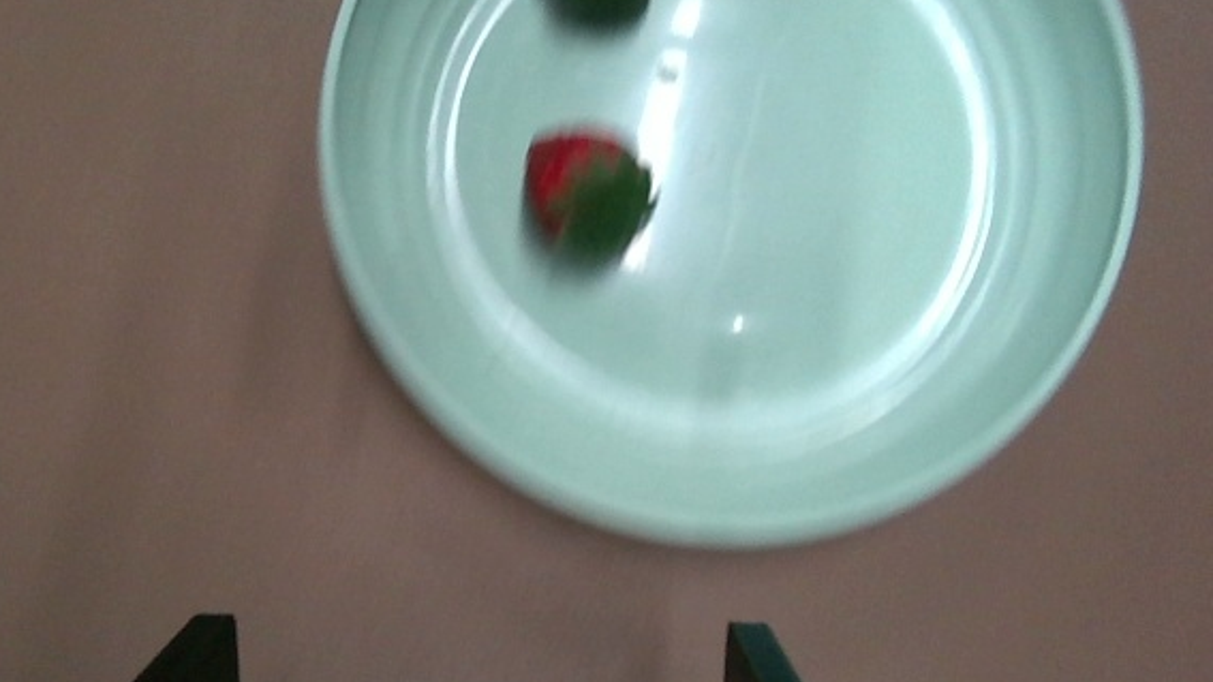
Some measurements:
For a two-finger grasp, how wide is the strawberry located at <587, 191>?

approximately 3.1 centimetres

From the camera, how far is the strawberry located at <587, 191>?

approximately 19.4 centimetres

